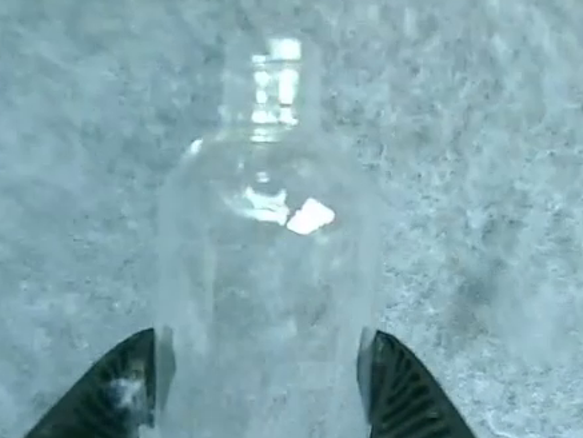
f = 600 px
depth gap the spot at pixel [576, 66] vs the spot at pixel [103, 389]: 2.0 inches
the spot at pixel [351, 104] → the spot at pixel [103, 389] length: 3.5 inches
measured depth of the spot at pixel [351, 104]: 6.0 inches
